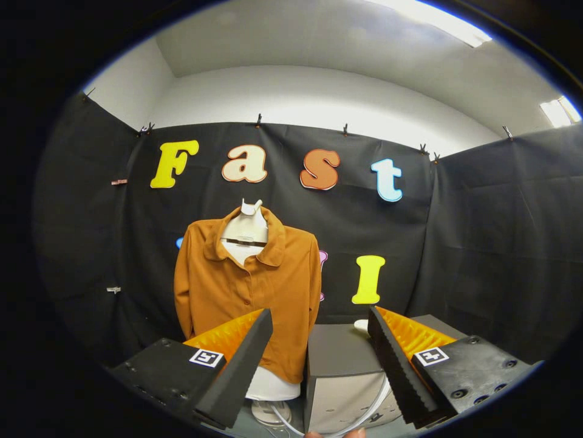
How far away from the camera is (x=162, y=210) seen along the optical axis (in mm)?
926

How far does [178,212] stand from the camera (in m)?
0.93

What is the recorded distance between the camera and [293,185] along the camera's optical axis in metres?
1.00

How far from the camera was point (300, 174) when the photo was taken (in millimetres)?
1009

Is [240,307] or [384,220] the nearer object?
[240,307]

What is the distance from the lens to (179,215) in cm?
93.3

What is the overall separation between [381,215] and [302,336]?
804 millimetres

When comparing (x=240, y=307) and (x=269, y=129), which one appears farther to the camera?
(x=269, y=129)

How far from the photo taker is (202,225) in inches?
22.22

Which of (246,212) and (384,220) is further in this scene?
(384,220)

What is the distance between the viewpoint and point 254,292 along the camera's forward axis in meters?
0.52

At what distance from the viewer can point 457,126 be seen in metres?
1.18

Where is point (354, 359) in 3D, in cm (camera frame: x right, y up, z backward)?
(15.2, -43.6, -38.5)

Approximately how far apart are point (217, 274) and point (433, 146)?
5.201ft

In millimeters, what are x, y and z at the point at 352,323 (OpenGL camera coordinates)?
(319, -668, -928)

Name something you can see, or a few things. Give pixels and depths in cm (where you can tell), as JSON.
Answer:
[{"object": "white mannequin torso", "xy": [246, 228], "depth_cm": 56.3}, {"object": "orange shirt", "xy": [248, 285], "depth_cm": 52.0}, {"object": "grey box", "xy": [338, 371], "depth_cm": 33.7}, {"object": "white hose", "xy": [375, 408]}]

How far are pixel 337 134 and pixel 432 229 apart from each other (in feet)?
2.83

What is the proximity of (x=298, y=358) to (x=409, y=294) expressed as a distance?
0.88 metres
